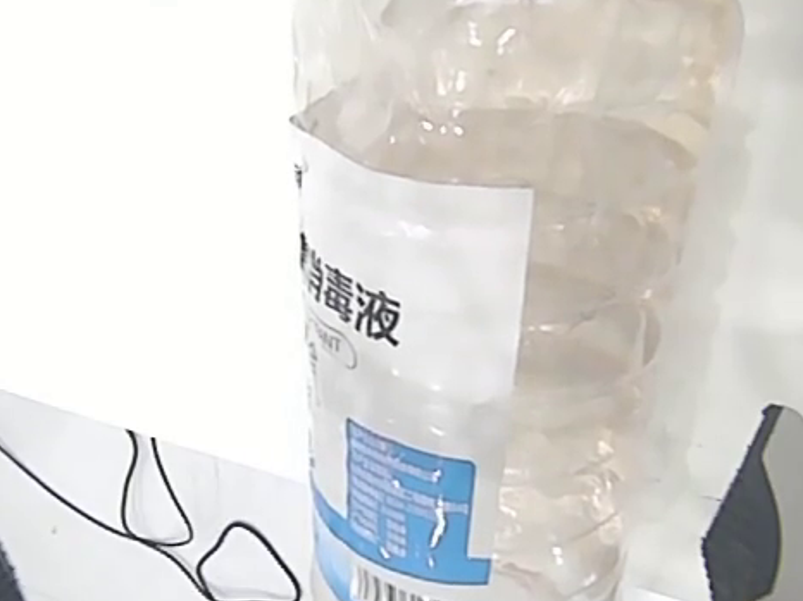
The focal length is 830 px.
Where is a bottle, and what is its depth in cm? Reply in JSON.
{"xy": [512, 59], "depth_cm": 9.6}
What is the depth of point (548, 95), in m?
0.098
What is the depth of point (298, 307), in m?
0.209
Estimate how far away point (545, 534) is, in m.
0.130
